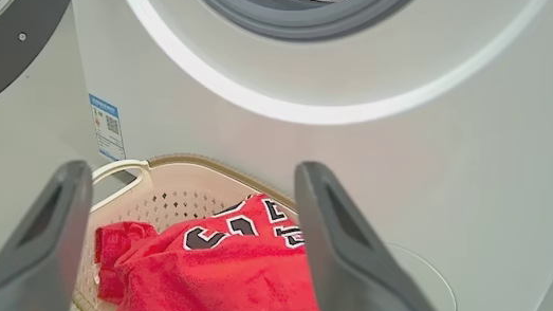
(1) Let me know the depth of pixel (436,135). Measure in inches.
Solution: 17.7 in from the camera.
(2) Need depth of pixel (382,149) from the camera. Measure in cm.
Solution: It's 48.3 cm away.
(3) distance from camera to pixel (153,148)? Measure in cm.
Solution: Estimated at 66.9 cm.
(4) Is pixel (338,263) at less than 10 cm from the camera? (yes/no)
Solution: Yes
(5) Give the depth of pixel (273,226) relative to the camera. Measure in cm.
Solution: Close to 50.0 cm.
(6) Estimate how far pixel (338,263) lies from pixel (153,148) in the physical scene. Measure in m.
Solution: My estimate is 0.609 m.
